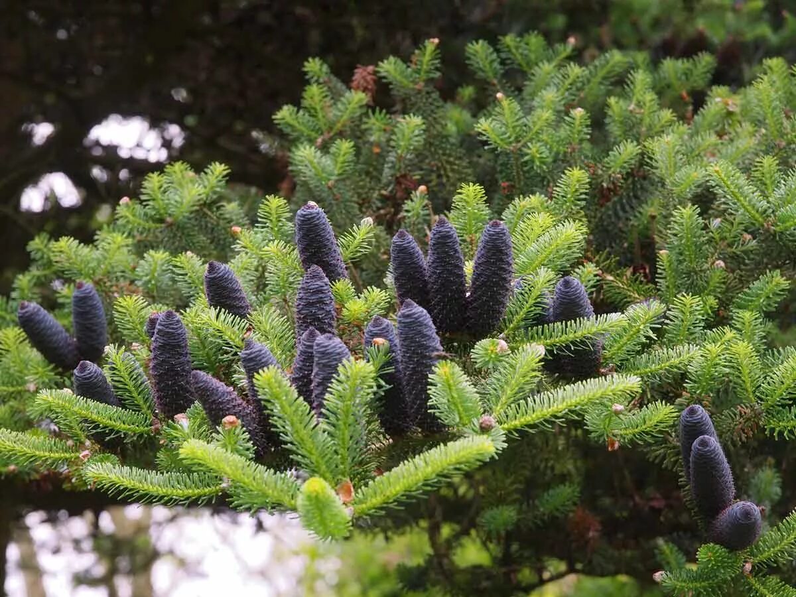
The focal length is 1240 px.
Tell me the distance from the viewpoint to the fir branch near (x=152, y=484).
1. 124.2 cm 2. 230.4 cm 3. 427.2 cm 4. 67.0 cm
4.
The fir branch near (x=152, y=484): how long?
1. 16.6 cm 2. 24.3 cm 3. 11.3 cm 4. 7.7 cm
4.
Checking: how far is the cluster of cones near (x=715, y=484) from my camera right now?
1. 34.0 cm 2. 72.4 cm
2.
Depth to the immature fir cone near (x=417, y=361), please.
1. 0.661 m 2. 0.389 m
1.
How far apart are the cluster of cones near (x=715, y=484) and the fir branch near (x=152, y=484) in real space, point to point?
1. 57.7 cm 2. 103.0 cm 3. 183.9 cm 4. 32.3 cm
4.
